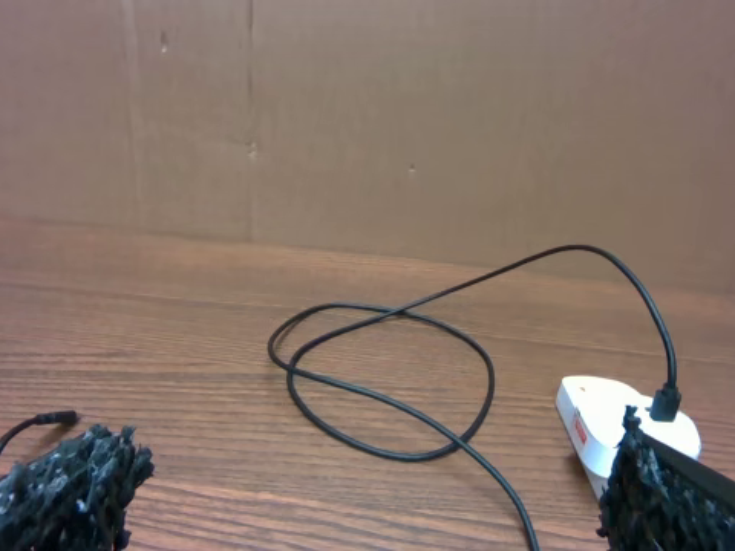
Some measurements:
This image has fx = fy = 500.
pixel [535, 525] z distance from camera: 0.291 m
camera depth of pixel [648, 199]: 0.578 m
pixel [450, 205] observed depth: 0.601 m
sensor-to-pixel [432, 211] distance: 0.605 m
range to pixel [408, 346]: 0.450 m
